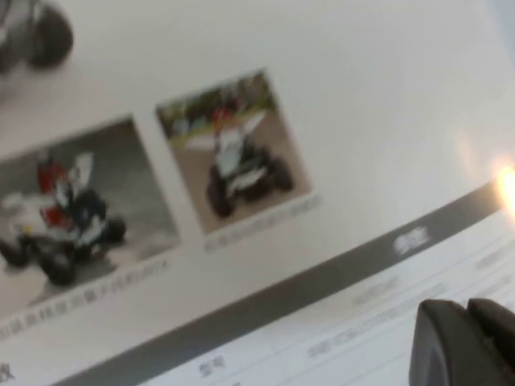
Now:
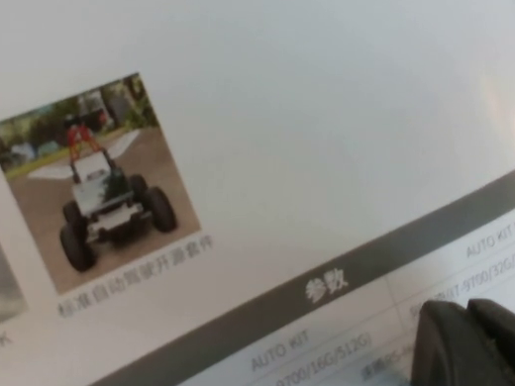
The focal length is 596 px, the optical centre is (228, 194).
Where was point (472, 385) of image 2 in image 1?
on the gripper
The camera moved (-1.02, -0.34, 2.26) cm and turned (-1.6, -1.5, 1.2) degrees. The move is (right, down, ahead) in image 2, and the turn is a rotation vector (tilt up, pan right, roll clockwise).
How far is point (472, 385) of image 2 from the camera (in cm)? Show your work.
In image 1: it moves with the camera, so can't triangulate
Estimated depth ~ 8.0 cm
